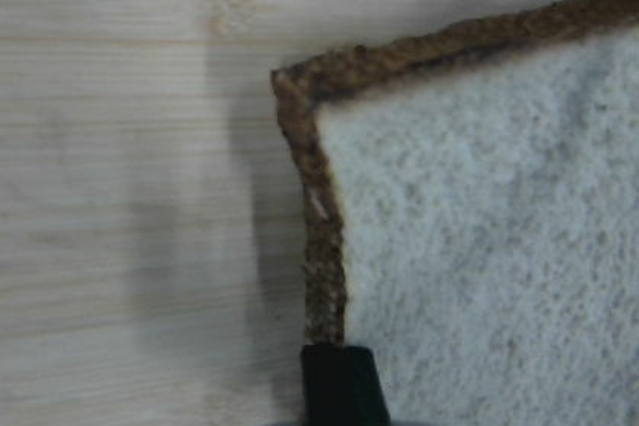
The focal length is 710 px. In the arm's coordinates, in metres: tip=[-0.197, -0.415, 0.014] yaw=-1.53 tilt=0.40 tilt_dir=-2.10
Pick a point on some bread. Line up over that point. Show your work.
Bread: pixel (511, 229)
Spot straight below the gripper: (326, 377)
Offset right in the image ≈ 0.037 m
Offset up in the image ≈ 0.038 m
Image right, in the arm's axes = (cos(yaw), sin(yaw)) = (cos(-1.53), sin(-1.53)) = (0.041, -0.999)
Image up, in the arm's axes = (-sin(yaw), cos(yaw)) = (0.999, 0.041)
Move = offset right × image right + offset up × image up = 0.037 × (0.041, -0.999) + 0.038 × (0.999, 0.041) = (0.039, -0.035) m
New position = tip + move = (-0.197, -0.415) + (0.039, -0.035) = (-0.158, -0.450) m
Length of the move = √(0.039² + (-0.035)²) = 0.052 m
Already lined up (within 0.02 m)? 0.052 ≥ 0.02, so no
